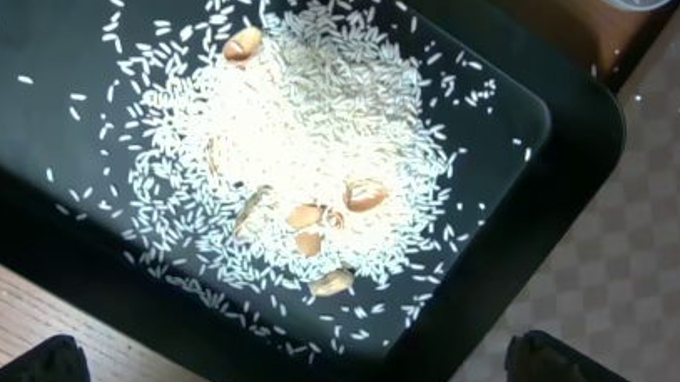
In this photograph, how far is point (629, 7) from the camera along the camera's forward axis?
0.24 metres

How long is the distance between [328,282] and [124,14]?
5.94 inches

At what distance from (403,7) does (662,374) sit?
22.5cm

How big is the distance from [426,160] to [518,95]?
0.163ft

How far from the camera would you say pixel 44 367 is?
0.255 feet

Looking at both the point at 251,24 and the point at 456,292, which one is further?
the point at 456,292

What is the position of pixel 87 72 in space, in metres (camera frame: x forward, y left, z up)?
(0.226, 0.110, 0.052)

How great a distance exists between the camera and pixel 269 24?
0.23 metres

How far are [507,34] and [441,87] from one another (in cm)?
4.0

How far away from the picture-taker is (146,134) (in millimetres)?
234

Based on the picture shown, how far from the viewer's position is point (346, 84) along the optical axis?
0.24m

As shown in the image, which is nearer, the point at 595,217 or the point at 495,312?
the point at 495,312

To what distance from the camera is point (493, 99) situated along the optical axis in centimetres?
24.7

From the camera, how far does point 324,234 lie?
0.829 feet

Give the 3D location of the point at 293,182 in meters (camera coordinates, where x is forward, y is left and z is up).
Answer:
(0.244, 0.022, 0.004)

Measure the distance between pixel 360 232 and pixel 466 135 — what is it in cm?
6.5

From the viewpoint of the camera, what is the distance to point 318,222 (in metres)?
0.25

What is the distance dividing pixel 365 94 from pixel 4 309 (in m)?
0.20

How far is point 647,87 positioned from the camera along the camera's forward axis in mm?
253

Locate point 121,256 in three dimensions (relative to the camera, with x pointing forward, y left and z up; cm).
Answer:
(24.7, 10.3, -3.1)

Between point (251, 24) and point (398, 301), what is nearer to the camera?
point (251, 24)
